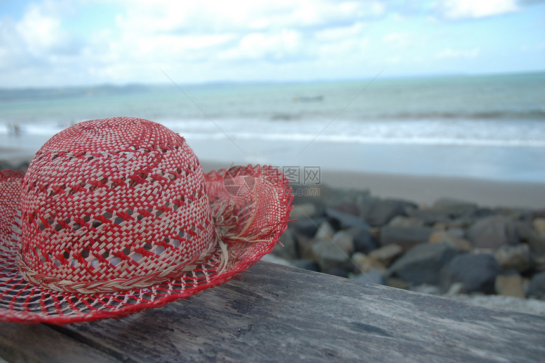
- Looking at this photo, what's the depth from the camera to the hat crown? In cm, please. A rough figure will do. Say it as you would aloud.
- Forty-nine centimetres.
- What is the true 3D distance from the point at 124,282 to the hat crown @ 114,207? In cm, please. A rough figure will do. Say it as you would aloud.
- Seven centimetres.
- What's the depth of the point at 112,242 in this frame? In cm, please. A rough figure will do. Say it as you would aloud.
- Forty-nine centimetres.
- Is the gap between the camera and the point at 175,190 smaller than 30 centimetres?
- Nope.
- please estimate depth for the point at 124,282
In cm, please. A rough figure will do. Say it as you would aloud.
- Forty-nine centimetres.
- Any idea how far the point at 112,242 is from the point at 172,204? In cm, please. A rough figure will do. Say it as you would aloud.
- Seven centimetres.
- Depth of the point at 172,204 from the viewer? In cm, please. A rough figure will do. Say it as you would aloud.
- Fifty-one centimetres.
